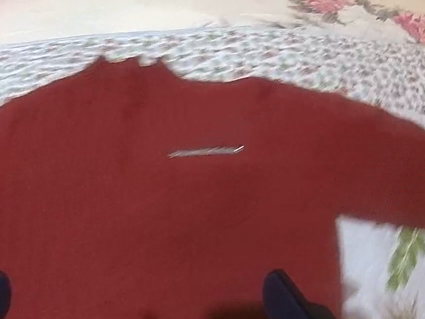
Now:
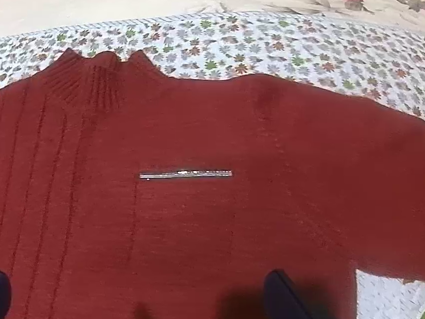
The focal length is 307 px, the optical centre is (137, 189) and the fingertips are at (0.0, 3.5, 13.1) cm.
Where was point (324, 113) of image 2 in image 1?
[305, 106]
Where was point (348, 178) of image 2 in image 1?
[324, 152]
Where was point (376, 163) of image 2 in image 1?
[345, 141]
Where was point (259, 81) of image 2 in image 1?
[256, 82]
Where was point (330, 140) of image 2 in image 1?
[310, 125]
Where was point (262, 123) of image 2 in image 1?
[260, 114]
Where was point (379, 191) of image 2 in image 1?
[348, 161]
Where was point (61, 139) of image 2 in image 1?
[101, 128]
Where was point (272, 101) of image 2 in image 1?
[268, 97]
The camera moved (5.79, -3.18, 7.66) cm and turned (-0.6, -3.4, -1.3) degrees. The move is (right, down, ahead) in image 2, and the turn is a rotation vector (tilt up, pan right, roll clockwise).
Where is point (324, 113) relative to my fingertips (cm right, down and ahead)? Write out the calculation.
Same point in image 1: (305, 106)
Lens distortion: too large to triangulate
Depth by eye ≈ 24.7 cm
Right of the camera ≈ 17.8 cm
Down from the camera ≈ -7.3 cm
From the fingertips = (right, down, depth) - fingertips = (17.8, -7.3, 24.7) - (0.0, 3.5, 13.1) = (17.8, -10.8, 11.6) cm
Between the fingers? no
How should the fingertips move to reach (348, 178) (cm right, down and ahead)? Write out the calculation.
Same point in image 1: (324, 152)
Lens distortion: too large to triangulate
Depth by eye ≈ 22.4 cm
Right of the camera ≈ 18.6 cm
Down from the camera ≈ -1.0 cm
From the fingertips = (right, down, depth) - fingertips = (18.6, -1.0, 22.4) - (0.0, 3.5, 13.1) = (18.6, -4.5, 9.3) cm
Between the fingers? no
